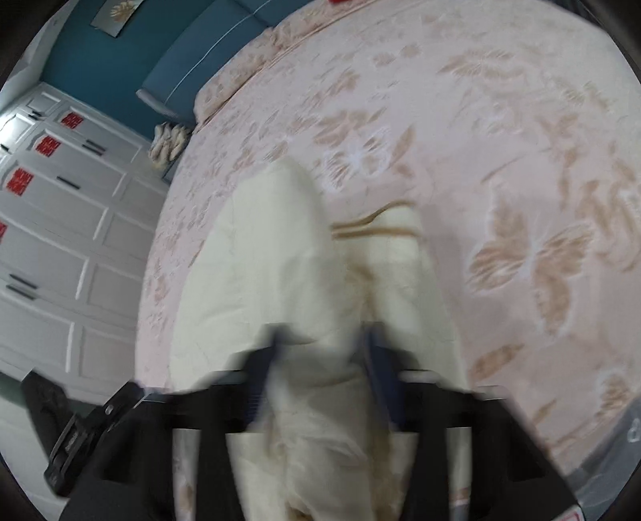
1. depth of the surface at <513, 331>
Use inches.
5.5 inches
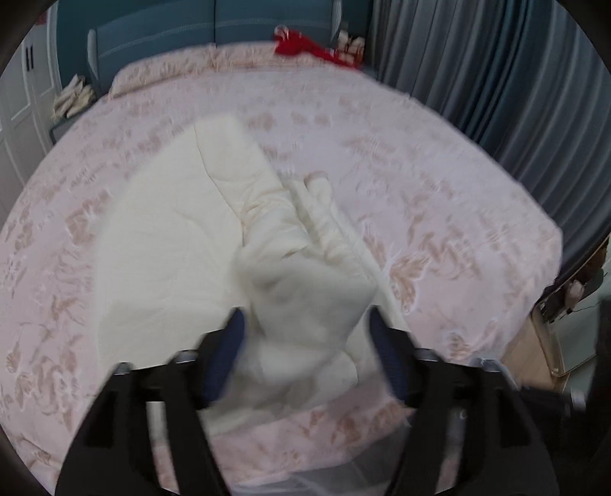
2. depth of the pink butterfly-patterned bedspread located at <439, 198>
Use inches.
16.3 inches
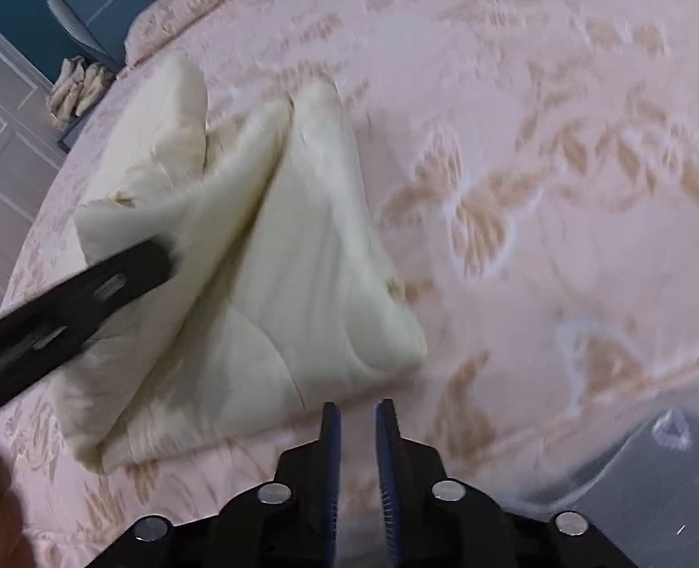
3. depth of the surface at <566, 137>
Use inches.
9.5 inches
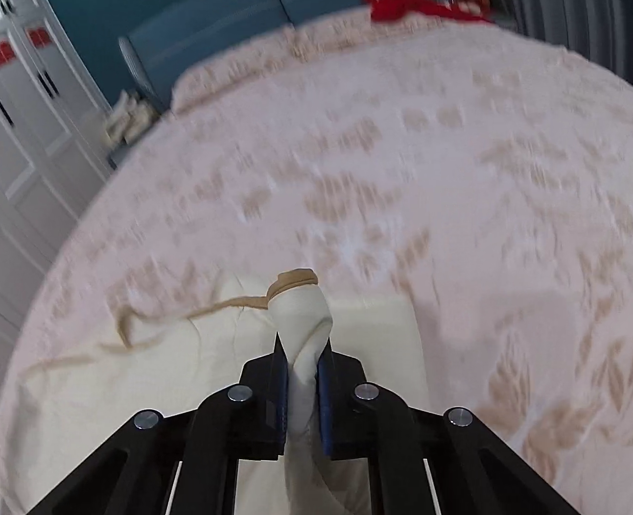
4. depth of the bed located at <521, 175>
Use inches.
12.1 inches
